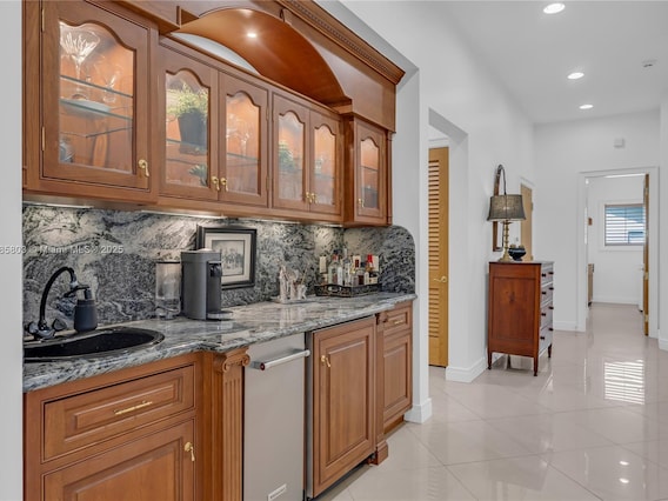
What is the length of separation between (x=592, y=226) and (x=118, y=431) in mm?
10935

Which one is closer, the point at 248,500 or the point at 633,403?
the point at 248,500

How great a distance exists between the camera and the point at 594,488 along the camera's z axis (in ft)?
7.95

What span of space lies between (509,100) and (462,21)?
2.22 meters

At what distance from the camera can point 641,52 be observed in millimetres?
4576

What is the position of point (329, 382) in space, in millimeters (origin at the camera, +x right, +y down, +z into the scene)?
(-19, 660, 2332)

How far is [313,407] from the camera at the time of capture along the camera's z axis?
7.30 ft

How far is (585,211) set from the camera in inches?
271

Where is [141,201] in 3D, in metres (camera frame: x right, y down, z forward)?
(-0.74, -0.19, 1.82)

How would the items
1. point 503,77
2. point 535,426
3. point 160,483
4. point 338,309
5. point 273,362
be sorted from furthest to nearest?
point 503,77 > point 535,426 > point 338,309 > point 273,362 > point 160,483

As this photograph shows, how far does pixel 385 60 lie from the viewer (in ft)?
10.4

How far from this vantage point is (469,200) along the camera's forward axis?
4.34m

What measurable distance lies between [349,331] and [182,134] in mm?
1263

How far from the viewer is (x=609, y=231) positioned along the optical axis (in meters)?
10.1

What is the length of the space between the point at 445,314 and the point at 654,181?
4.10 m

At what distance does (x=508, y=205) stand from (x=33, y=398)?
4.39m

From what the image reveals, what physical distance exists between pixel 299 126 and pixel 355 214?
70 cm

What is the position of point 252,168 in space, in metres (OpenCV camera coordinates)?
(-0.42, -0.42, 2.40)

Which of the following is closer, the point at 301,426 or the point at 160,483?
the point at 160,483

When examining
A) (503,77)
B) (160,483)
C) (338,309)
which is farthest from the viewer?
(503,77)

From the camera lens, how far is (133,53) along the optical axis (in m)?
1.75

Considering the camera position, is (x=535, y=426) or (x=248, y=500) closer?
(x=248, y=500)

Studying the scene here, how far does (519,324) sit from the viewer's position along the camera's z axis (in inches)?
182
